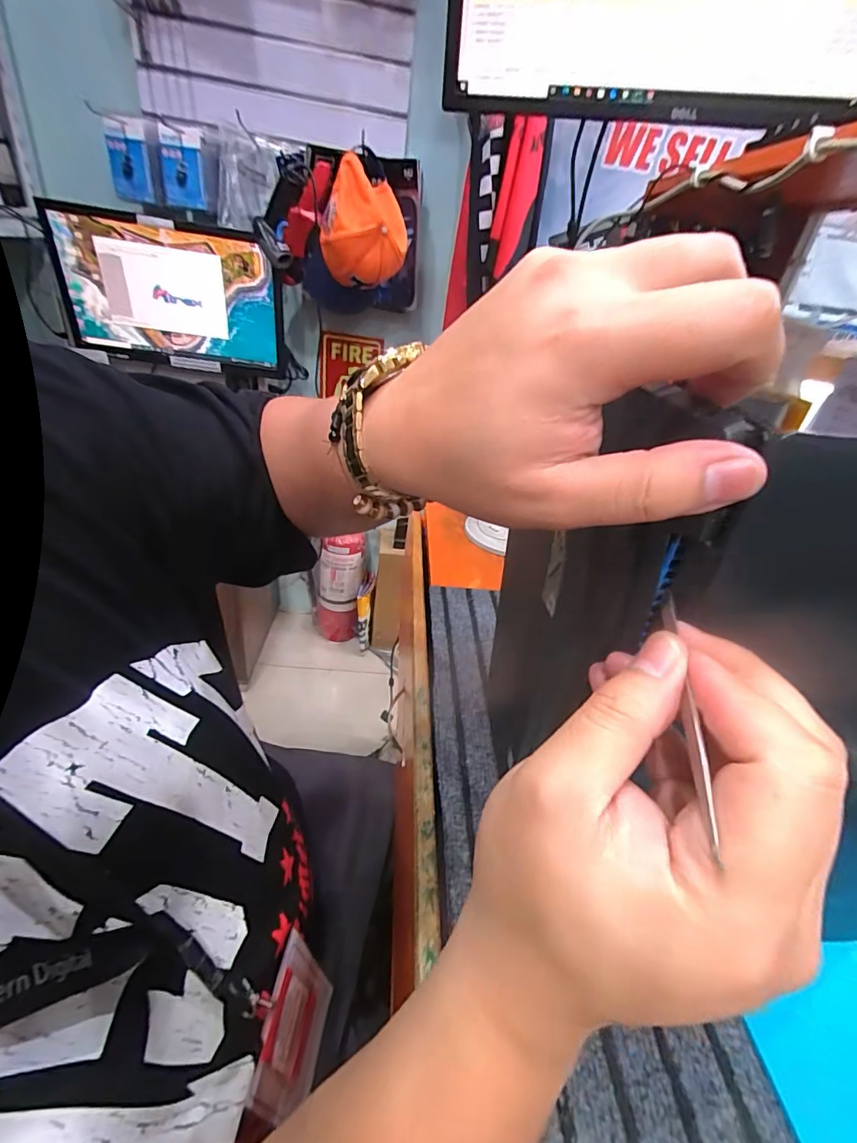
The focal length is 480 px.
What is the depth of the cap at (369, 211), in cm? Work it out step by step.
Edges: (353, 150), (353, 287)
Real span ≈ 28.7 cm
Apparent span = 287 − 150 = 137 px
Distance = focal length × real span ÷ apparent span = 480 × 28.7 ÷ 137 = 100.6 cm
